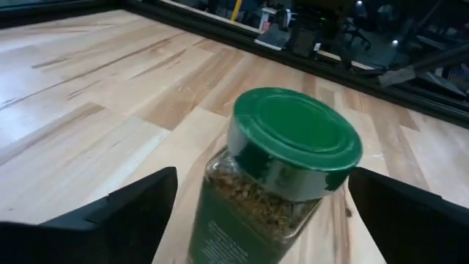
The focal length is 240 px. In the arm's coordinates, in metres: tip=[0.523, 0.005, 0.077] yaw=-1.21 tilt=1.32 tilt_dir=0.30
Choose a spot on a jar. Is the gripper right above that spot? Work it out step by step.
Jar: at (285, 161)
Going straight down, the gripper lands at: (223, 260)
Offset right in the image ≈ -0.004 m
Offset up in the image ≈ -0.026 m (measured in the arm's xy plane; from this camera angle, the point appears above the landing spot)
Image right, in the arm's axes = (cos(yaw), sin(yaw)) = (cos(-1.21), sin(-1.21)) = (0.353, -0.936)
Image up, in the arm's axes = (-sin(yaw), cos(yaw)) = (0.936, 0.353)
Move = offset right * image right + offset up * image up = -0.004 * (0.353, -0.936) + (-0.026) * (0.936, 0.353) = (-0.026, -0.005) m
Target = tip + move = (0.523, 0.005) + (-0.026, -0.005) = (0.497, 0.000) m
Distance to move = sqrt((-0.026)^2 + (-0.005)^2) = 0.026 m
Lined up (within 0.02 m)? 0.026 >= 0.02, so no
